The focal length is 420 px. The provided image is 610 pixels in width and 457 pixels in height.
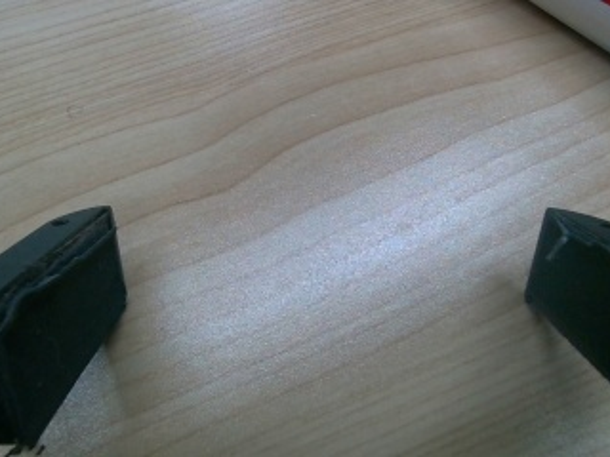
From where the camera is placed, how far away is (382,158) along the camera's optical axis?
11.4 centimetres

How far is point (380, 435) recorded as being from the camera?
8.9 centimetres

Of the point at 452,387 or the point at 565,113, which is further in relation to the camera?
the point at 565,113

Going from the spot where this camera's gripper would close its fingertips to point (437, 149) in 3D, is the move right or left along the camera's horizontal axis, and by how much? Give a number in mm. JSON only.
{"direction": "right", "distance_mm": 29}

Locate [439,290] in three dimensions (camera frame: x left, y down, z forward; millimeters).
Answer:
(-33, 15, 101)

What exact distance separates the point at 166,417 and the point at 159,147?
0.069m

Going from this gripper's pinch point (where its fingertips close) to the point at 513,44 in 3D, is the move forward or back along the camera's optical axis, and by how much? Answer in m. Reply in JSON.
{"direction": "forward", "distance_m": 0.020}

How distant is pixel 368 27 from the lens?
0.132 meters

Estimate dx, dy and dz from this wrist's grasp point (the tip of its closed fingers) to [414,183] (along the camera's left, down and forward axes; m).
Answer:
(-0.021, -0.014, 0.000)

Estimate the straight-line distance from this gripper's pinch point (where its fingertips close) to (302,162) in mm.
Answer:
22

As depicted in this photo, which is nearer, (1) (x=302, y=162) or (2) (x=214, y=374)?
(2) (x=214, y=374)

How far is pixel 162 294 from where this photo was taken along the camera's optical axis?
0.098 meters

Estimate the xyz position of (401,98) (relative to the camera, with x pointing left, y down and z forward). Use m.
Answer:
(-0.028, -0.039, 0.122)

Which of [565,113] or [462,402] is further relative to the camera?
[565,113]

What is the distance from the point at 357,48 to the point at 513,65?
49 millimetres

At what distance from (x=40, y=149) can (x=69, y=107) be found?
0.59 inches

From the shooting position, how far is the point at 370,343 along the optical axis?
0.314ft

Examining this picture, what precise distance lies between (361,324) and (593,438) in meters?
0.055

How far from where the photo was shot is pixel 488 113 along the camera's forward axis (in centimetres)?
12.1

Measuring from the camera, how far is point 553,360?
96 millimetres

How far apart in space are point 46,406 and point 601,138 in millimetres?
147

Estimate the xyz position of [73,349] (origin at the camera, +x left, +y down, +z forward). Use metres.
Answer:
(0.039, 0.020, 0.069)

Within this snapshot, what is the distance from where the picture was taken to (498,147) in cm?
11.7

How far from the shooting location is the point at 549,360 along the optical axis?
9.6 centimetres

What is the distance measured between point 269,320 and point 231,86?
0.070 meters
